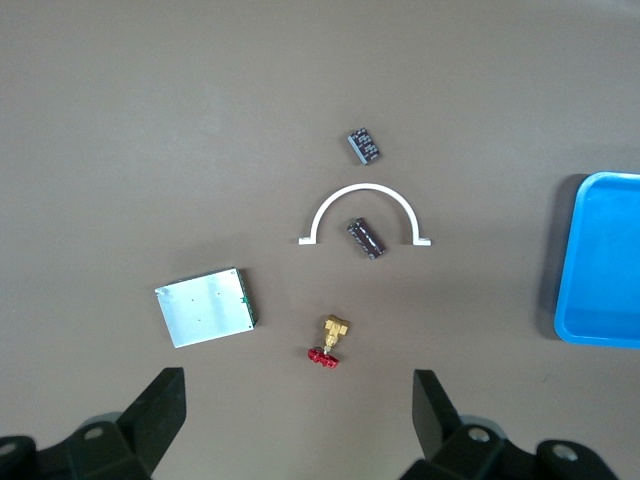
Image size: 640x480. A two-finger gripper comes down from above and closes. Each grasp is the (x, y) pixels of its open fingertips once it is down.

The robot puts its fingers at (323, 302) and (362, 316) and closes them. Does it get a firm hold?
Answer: No

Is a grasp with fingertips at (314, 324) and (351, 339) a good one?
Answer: Yes

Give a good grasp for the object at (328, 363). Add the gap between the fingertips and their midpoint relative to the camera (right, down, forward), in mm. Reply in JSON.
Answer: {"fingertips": [[318, 334], [341, 342]], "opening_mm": 38, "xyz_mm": [11, 151, 621]}

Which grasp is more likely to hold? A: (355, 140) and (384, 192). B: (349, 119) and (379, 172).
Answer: B

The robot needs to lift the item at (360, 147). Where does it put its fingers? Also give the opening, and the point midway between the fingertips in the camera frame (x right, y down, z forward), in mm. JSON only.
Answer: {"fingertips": [[349, 155], [376, 137]], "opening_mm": 49, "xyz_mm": [59, -146, 578]}

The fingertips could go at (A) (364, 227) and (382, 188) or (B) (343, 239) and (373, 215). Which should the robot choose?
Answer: B

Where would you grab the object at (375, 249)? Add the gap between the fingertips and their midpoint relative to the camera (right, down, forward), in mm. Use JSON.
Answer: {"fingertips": [[353, 247], [378, 227]], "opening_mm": 48, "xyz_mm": [66, -10, 599]}

